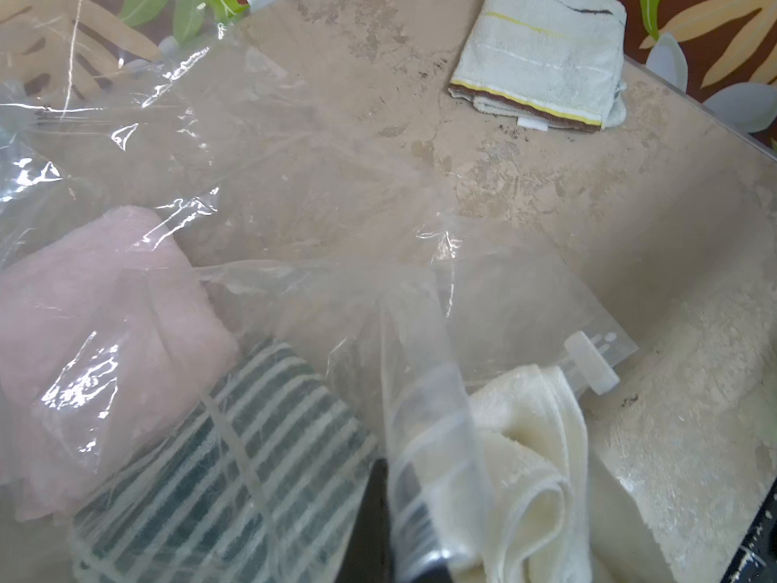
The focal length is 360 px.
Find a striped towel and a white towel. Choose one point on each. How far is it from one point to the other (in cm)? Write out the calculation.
Striped towel: at (192, 515), depth ≈ 21.3 cm
White towel: at (539, 66), depth ≈ 40.6 cm
Offset across the image ≈ 45.8 cm
Depth offset = 40.6 − 21.3 = 19.3 cm
Total distance = √(offset across the image² + depth offset²) = √(45.8² + 19.3²) = 49.7 cm
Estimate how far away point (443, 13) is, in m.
0.475
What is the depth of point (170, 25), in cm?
44.9
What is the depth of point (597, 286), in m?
0.336
